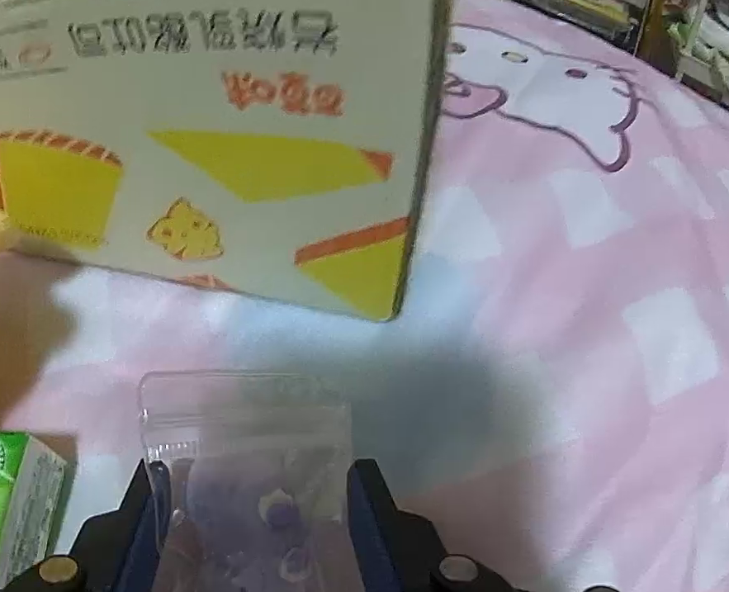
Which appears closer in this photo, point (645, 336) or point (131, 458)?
point (131, 458)

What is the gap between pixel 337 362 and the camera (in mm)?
154

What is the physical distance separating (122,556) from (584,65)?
32.4cm

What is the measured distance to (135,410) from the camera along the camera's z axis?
0.142 meters

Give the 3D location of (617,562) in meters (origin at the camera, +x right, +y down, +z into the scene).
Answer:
(0.080, 0.074, 0.123)

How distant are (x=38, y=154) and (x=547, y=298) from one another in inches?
6.59

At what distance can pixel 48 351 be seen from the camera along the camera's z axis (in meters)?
0.152

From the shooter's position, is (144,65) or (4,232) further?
(4,232)

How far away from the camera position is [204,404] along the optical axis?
0.122m

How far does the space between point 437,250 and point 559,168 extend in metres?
0.079

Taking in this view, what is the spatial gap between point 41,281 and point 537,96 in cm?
24.8

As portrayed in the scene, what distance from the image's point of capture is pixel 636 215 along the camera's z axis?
0.197 metres

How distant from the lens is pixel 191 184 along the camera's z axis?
122 millimetres

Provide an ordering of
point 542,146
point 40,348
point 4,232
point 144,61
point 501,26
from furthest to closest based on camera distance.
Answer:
point 501,26 > point 542,146 > point 40,348 > point 4,232 > point 144,61

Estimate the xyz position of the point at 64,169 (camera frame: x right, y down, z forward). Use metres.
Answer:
(-0.082, -0.038, 0.122)

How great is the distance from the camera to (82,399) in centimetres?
14.3

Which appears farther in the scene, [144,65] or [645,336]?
[645,336]

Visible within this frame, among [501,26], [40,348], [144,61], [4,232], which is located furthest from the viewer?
[501,26]

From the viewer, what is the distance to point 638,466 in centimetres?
13.9

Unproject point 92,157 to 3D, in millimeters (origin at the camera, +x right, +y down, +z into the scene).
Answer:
(-70, -38, 117)

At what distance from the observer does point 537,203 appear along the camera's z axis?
19.6 centimetres

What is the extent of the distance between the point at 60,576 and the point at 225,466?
0.053 m

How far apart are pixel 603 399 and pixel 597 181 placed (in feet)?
0.337
